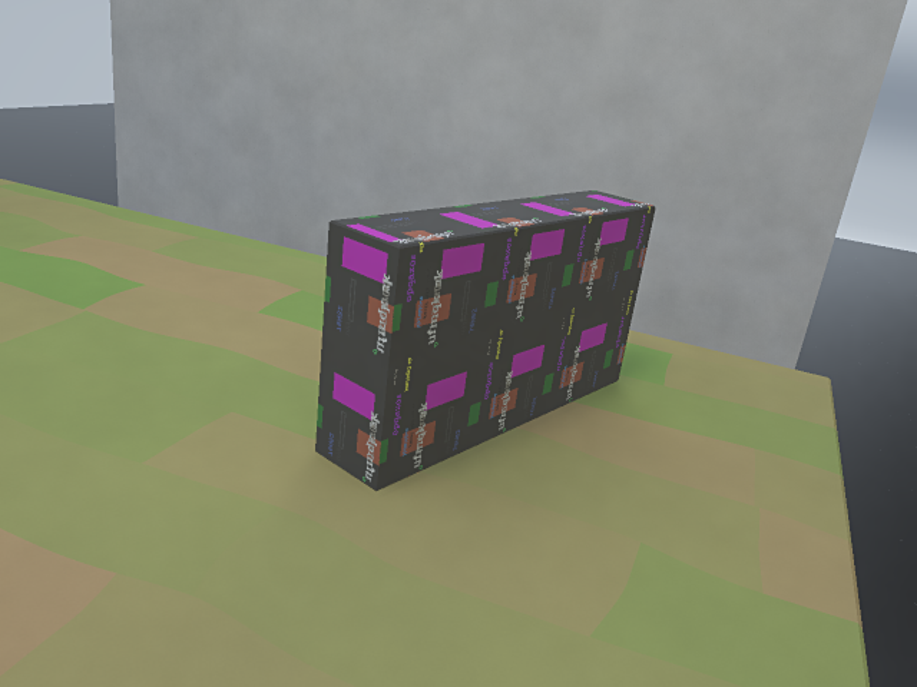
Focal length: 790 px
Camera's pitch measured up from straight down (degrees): 68
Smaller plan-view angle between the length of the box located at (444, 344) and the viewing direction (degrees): 39
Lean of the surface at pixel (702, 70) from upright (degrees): 0
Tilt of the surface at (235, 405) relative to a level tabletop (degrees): 0
